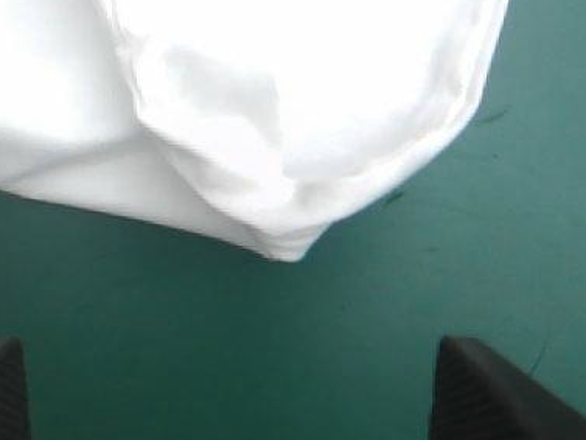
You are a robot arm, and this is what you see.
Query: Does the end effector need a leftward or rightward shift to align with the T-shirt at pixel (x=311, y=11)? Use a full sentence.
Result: To grasp the T-shirt at pixel (x=311, y=11), the jaws have to slide right.
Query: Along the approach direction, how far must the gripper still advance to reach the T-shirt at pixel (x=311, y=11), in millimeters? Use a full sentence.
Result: The approach depth from the fingertips to the T-shirt at pixel (x=311, y=11) is about 97 mm.
